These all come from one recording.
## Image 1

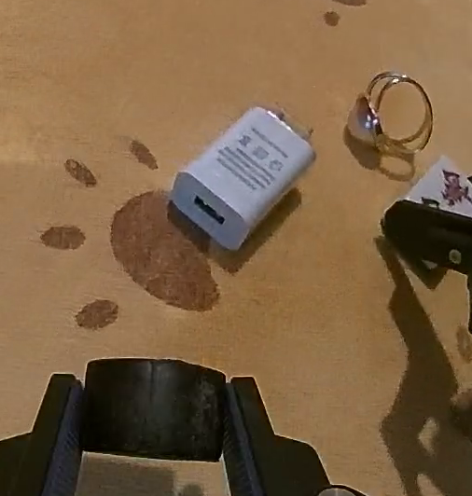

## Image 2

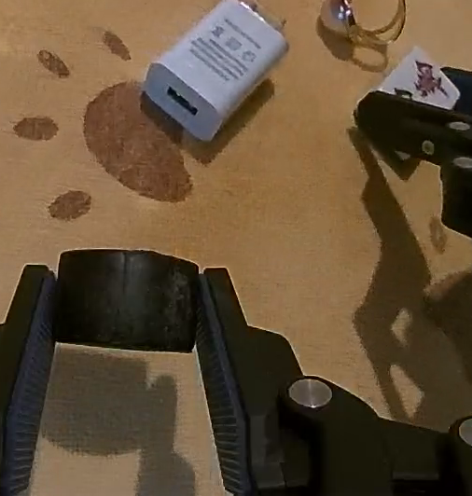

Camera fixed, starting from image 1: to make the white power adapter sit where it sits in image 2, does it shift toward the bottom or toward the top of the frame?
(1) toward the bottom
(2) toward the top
(2)
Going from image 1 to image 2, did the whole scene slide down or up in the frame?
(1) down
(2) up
(2)
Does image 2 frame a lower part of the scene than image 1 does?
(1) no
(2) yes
(2)
